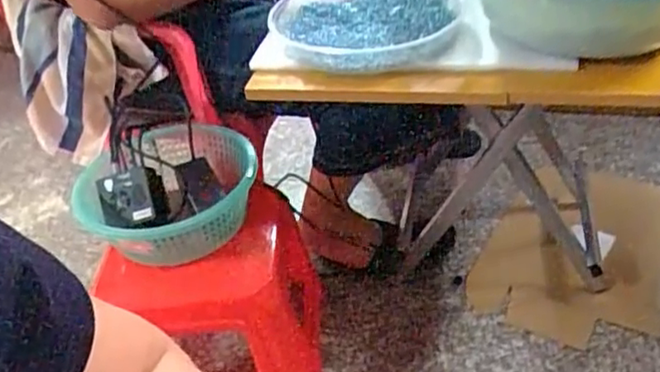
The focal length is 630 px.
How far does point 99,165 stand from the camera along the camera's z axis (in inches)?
36.25

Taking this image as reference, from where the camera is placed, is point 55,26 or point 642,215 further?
point 642,215

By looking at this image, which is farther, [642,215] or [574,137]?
[574,137]

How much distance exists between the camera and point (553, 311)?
1061 millimetres

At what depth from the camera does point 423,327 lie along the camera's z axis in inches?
42.56

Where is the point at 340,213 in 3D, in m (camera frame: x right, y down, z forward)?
(0.020, 0.050, 1.153)

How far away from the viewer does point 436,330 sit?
3.506 feet

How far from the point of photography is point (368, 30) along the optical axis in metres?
0.83

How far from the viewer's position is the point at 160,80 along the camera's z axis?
1.02m

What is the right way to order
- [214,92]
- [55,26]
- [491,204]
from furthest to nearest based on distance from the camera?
[491,204] > [214,92] > [55,26]

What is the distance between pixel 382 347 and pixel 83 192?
52.9 cm

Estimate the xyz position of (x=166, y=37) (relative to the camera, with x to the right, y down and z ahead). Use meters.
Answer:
(-0.237, -0.216, 0.939)

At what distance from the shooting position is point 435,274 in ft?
3.86

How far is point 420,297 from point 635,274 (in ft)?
1.27

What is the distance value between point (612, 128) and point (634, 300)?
53.8 centimetres

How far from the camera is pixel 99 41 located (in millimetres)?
969

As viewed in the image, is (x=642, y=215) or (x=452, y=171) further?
(x=452, y=171)

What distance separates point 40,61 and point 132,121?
186 mm

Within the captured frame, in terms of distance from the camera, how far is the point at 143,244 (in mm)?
813

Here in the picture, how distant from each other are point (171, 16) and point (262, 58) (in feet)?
0.80

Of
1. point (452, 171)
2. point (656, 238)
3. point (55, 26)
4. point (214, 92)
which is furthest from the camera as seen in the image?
point (452, 171)

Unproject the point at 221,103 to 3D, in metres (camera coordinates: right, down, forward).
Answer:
(-0.182, -0.138, 1.078)

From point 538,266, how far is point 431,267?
0.20 m
